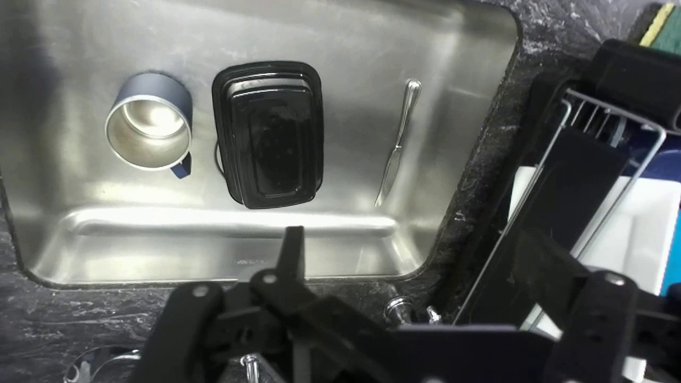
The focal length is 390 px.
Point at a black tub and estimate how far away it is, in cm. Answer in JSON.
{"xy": [274, 143], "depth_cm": 52.7}
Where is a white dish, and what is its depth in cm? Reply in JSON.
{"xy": [652, 229], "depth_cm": 35.4}
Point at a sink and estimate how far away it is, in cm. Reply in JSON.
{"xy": [356, 133], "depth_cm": 60.5}
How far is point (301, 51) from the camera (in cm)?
51.3
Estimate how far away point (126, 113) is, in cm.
49.9
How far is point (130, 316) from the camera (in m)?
0.530
